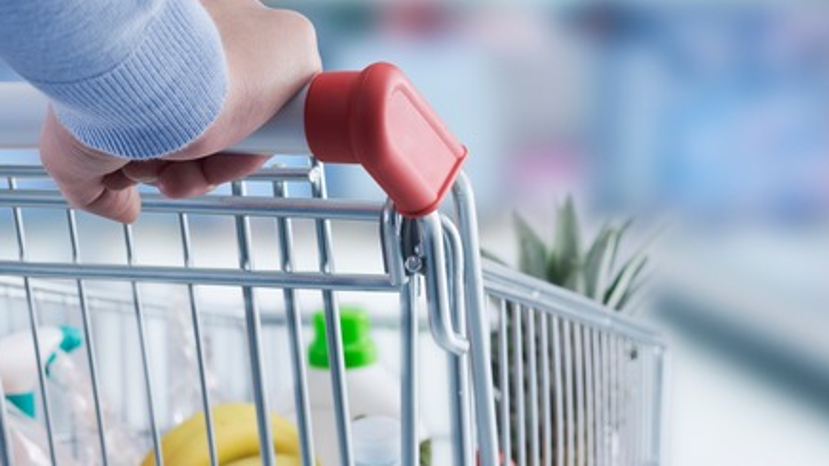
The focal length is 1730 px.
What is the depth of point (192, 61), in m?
0.95
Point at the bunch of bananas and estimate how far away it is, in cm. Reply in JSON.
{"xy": [231, 465], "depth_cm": 136.1}
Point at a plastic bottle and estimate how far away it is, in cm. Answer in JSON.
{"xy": [16, 421], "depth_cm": 146.1}
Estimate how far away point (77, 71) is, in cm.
93.1
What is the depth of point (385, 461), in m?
1.27
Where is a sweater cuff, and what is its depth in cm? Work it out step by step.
Position in the image: (153, 86)
Opposite edges: (84, 143), (217, 31)
Span in pixels = √((217 − 84)² + (143 − 31)²) = 174 px
Physical span ≈ 9.6 cm
Distance = focal length × physical span / span in pixels = 1730 × 9.6 / 174 = 95.4 cm
